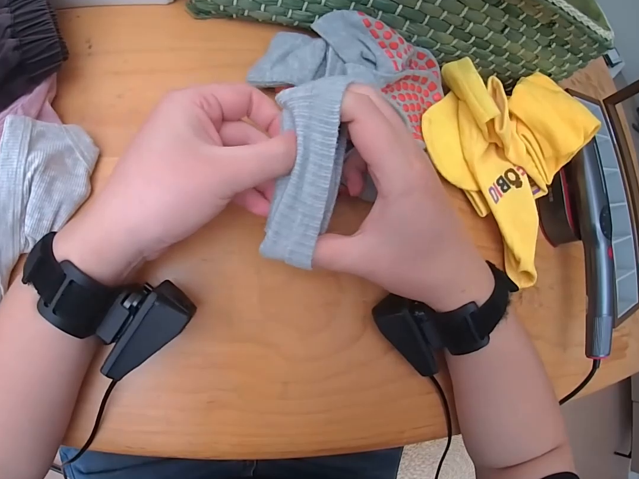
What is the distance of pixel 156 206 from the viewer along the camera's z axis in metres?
0.17

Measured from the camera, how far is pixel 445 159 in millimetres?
302

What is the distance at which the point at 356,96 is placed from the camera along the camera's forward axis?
0.608 ft

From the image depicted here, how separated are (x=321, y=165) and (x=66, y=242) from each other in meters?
0.14

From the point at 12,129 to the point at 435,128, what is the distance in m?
0.32

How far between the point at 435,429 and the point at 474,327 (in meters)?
0.15

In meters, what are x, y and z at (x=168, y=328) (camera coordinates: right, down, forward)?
(-0.084, 0.050, 0.190)

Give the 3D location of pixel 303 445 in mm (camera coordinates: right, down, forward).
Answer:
(-7, 163, 261)

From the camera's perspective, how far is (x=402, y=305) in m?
0.25

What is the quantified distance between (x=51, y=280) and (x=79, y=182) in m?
0.10

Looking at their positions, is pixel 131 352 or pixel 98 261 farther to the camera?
pixel 131 352

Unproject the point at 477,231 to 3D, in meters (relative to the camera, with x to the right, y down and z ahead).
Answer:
(0.154, -0.010, 0.331)

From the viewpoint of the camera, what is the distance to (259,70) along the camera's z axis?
0.850 feet

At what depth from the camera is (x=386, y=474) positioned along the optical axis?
0.44 metres

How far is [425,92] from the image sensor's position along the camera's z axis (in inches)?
12.03

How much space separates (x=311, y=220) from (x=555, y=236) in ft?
1.10

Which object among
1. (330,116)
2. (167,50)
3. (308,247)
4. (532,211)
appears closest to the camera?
(330,116)

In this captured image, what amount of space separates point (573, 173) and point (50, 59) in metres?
0.48

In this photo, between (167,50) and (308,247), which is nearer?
(308,247)

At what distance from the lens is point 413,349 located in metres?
0.26

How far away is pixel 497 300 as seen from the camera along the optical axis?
228mm

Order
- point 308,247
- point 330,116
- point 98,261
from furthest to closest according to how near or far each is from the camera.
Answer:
point 308,247
point 330,116
point 98,261
